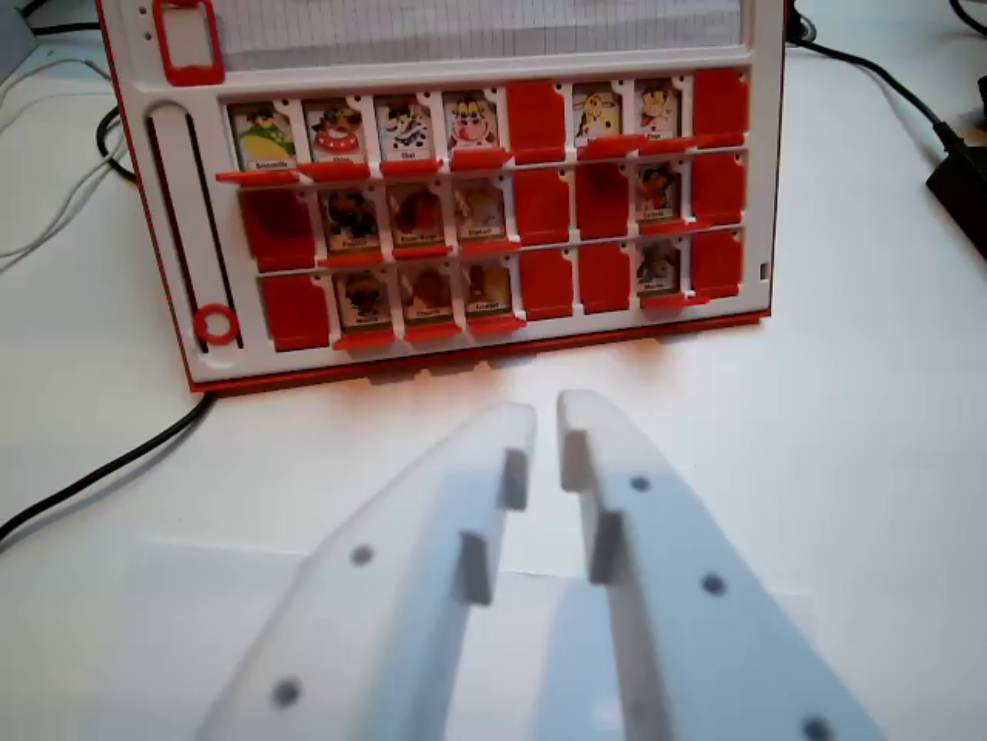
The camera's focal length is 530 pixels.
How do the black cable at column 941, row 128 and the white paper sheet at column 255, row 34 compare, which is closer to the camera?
white paper sheet
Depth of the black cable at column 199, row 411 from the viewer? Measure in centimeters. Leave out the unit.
26.0
